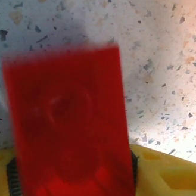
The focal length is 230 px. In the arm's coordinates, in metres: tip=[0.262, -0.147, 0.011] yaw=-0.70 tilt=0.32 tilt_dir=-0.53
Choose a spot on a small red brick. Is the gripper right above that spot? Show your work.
Small red brick: at (66, 124)
Where the gripper would land: (72, 155)
Offset right in the image ≈ -0.007 m
Offset up in the image ≈ 0.028 m
Image right, in the arm's axes = (cos(yaw), sin(yaw)) = (cos(-0.70), sin(-0.70)) = (0.765, -0.644)
Image up, in the arm's axes = (-sin(yaw), cos(yaw)) = (0.644, 0.765)
Move = offset right × image right + offset up × image up = -0.007 × (0.765, -0.644) + 0.028 × (0.644, 0.765) = (0.013, 0.026) m
New position = tip + move = (0.262, -0.147) + (0.013, 0.026) = (0.275, -0.121) m
Distance to move = √(0.013² + 0.026²) = 0.029 m
Lined up (within 0.02 m)? 0.029 ≥ 0.02, so no
